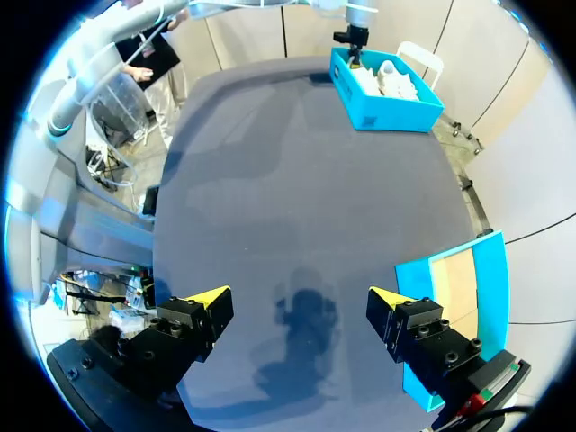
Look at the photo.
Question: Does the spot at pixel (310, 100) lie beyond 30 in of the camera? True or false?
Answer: false

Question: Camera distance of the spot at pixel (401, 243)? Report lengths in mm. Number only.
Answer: 419

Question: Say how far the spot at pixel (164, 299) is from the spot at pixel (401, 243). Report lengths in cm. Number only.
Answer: 64.4

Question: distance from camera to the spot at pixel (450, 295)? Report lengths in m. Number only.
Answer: 0.369

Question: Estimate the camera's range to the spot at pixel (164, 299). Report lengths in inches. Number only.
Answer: 15.3

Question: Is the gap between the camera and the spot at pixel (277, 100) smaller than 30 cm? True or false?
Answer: false

